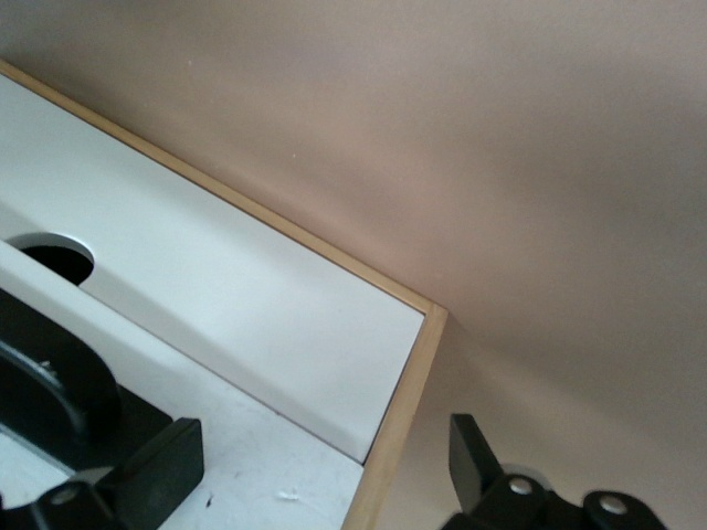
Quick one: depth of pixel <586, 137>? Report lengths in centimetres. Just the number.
17.9
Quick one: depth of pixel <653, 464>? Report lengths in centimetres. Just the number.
25.2
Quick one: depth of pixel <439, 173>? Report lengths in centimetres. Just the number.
21.0
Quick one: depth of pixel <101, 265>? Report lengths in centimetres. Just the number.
18.7
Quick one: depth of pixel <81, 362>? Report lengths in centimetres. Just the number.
12.5
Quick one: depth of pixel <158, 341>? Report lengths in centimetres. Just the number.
16.5
